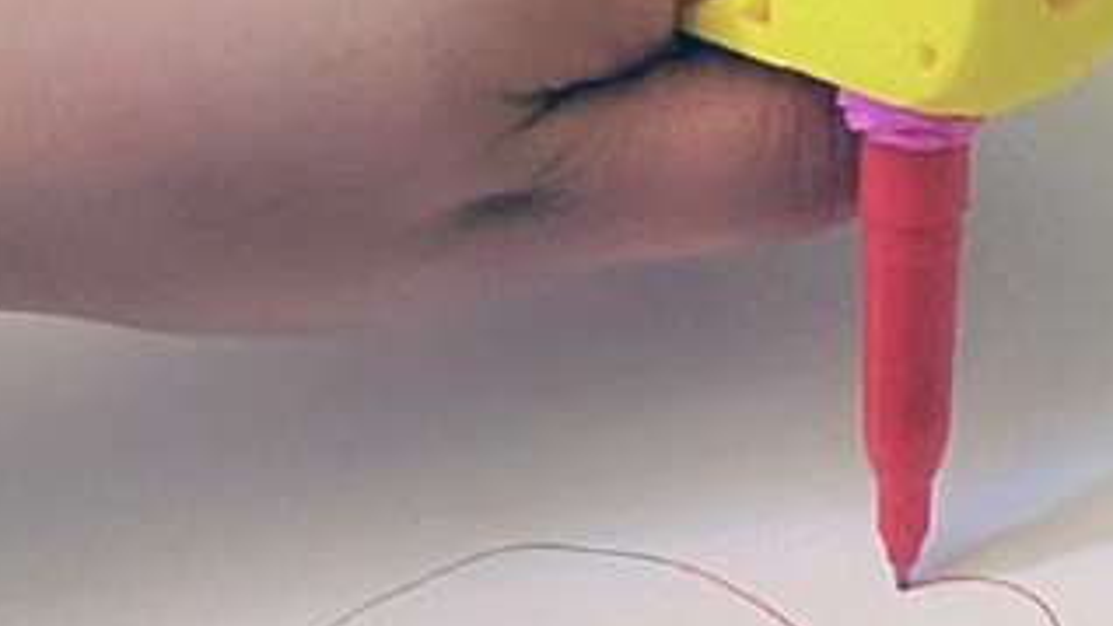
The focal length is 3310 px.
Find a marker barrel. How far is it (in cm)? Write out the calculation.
Pixel: (908, 326)
Edge pixels: (901, 571), (915, 152)
Size in the image = √((915 − 901)² + (571 − 152)²) = 419 px
Physical size ≈ 4.8 cm
Distance = focal length × physical size ÷ size in the image = 3310 × 4.8 ÷ 419 = 37.9 cm
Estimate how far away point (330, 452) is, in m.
0.418
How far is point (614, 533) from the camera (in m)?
0.403
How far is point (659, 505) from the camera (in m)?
0.405
